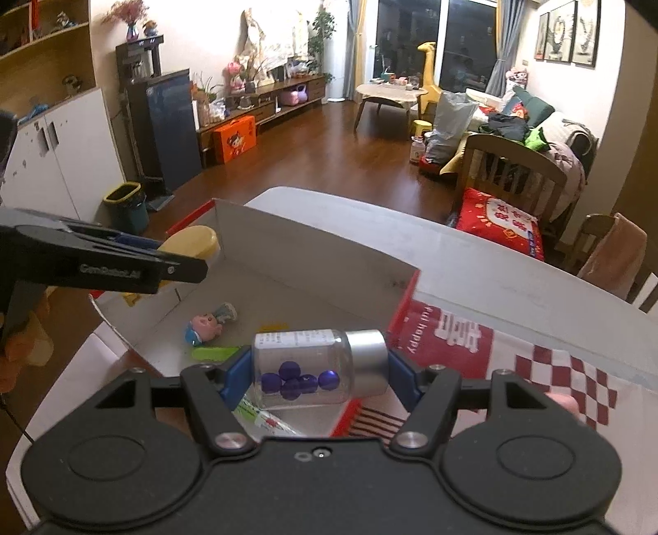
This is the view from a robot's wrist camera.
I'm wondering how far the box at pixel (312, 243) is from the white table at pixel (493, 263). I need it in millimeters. That's roughly 326 millimeters.
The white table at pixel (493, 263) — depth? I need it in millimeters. Close to 466 millimeters.
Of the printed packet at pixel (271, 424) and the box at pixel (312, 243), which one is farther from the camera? The box is deeper.
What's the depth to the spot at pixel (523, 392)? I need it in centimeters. Maybe 7.5 centimeters.
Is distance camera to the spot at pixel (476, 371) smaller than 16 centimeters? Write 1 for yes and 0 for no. 0
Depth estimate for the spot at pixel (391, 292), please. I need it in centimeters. 32.8 centimeters.
